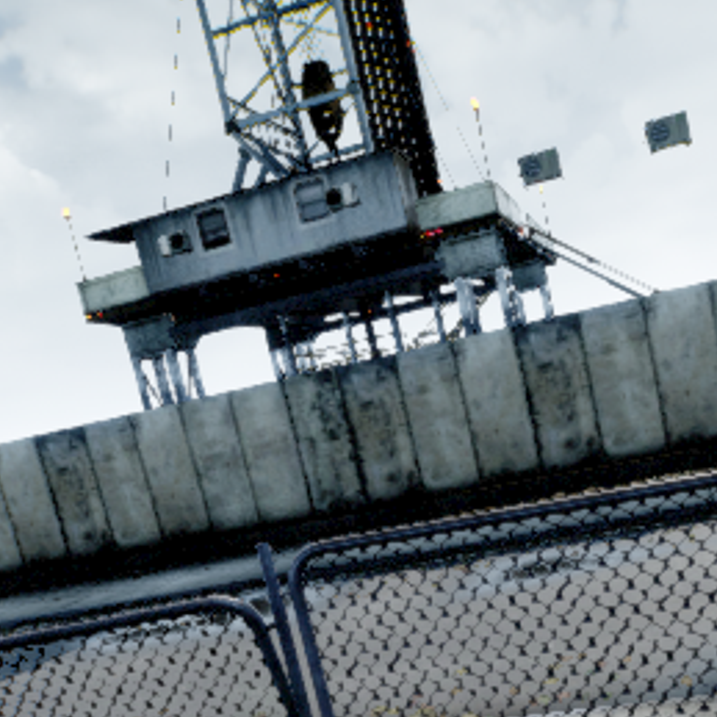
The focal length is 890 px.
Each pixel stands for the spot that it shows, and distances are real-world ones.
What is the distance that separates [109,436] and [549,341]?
9.79 metres

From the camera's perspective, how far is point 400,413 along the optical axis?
17935mm

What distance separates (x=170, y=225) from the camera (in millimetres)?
23360

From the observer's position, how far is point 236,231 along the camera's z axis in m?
22.8

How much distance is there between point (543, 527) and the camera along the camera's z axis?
1434 cm

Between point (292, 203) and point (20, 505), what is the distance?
9434 mm

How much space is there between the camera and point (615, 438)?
54.4 ft

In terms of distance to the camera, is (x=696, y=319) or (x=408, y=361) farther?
(x=408, y=361)

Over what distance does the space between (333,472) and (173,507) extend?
3.85m

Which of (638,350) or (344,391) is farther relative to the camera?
(344,391)

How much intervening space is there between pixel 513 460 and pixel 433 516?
6.56ft

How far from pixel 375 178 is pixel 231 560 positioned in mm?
9404

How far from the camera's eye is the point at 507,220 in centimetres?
2346

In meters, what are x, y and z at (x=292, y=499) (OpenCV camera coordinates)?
(-1.35, 3.05, 18.74)

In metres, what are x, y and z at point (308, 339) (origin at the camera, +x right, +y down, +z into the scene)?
(-1.73, -0.53, 34.44)

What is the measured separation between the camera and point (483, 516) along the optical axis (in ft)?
12.6

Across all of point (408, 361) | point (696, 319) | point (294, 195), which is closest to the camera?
point (696, 319)

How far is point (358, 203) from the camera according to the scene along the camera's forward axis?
71.0ft

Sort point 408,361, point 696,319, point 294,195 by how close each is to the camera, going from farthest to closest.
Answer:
point 294,195 → point 408,361 → point 696,319

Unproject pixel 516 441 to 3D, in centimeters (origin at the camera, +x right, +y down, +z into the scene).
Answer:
(314, 167, 1720)

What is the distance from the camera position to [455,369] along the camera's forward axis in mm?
17546

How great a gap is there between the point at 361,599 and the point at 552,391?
6165 millimetres

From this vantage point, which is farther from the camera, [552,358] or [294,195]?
[294,195]
